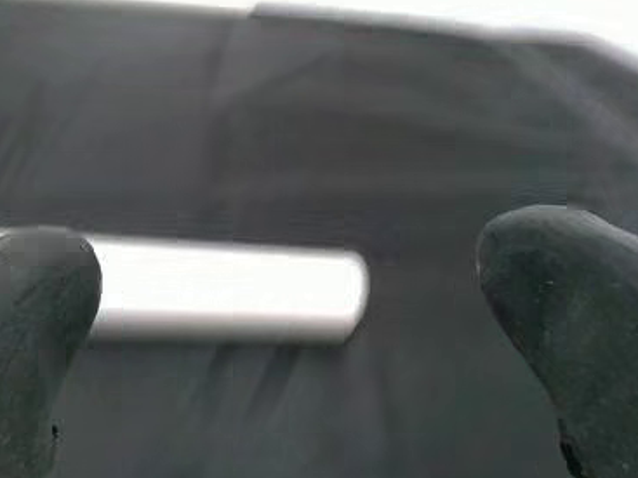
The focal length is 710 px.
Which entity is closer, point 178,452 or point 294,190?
point 178,452

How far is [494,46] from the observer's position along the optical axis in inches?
24.77

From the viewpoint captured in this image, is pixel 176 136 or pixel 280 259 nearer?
pixel 280 259

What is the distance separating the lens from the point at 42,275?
7.9 centimetres

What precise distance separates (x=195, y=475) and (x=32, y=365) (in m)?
0.12

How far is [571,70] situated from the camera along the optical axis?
59.0cm

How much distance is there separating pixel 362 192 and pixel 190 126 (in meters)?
0.10

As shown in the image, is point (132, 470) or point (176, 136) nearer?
point (132, 470)

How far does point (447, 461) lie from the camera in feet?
0.67

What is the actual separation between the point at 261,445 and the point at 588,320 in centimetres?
13.2

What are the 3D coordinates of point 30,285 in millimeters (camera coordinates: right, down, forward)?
(-32, 5, 76)

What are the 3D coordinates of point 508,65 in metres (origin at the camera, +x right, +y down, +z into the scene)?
(0.151, -0.141, 0.576)

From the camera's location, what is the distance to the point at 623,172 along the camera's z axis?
40.6 cm

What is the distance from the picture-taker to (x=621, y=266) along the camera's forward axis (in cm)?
8.0

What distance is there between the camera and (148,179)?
311 mm

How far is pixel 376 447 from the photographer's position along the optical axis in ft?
0.67

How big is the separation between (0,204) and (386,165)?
18.9 centimetres

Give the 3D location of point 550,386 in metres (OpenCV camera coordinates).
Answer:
(0.028, 0.018, 0.092)

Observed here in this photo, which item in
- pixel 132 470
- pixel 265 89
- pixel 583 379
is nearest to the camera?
pixel 583 379

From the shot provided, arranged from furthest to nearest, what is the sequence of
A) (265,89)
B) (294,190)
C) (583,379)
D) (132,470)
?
(265,89), (294,190), (132,470), (583,379)

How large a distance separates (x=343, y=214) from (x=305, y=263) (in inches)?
2.04

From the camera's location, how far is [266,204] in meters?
0.31

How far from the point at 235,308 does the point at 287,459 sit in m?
0.06
